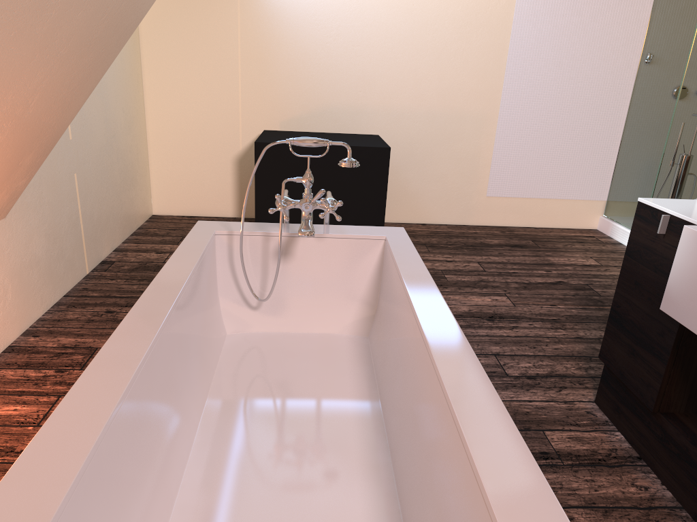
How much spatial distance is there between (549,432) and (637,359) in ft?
1.36

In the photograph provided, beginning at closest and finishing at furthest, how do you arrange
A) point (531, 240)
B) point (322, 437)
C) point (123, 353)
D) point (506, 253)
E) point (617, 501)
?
1. point (123, 353)
2. point (322, 437)
3. point (617, 501)
4. point (506, 253)
5. point (531, 240)

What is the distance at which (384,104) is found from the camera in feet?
16.0

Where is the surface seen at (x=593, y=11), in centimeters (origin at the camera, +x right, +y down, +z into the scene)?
(191, -214, 470)

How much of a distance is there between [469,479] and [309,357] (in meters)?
1.15

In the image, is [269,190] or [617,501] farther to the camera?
[269,190]

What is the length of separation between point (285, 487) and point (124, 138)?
3532 mm

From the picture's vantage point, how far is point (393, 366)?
180 centimetres

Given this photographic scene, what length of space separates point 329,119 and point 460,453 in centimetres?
419

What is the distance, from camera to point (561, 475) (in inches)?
79.3

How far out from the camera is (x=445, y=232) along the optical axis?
498 cm

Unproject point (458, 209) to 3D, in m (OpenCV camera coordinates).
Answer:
(0.95, -0.65, 5.22)

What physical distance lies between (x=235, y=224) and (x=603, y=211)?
13.3 feet

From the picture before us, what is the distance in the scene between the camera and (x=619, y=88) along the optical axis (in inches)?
193

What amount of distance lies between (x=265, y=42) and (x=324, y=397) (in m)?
3.65

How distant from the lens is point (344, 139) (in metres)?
4.21

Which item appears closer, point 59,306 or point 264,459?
point 264,459

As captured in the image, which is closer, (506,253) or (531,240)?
(506,253)

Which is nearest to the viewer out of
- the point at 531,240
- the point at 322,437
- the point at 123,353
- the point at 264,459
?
the point at 123,353

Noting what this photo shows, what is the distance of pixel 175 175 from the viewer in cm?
498

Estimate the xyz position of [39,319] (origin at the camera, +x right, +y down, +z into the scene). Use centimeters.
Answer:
(-152, 17, 297)

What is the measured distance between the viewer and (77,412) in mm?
1035

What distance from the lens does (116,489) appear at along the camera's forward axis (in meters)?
1.06
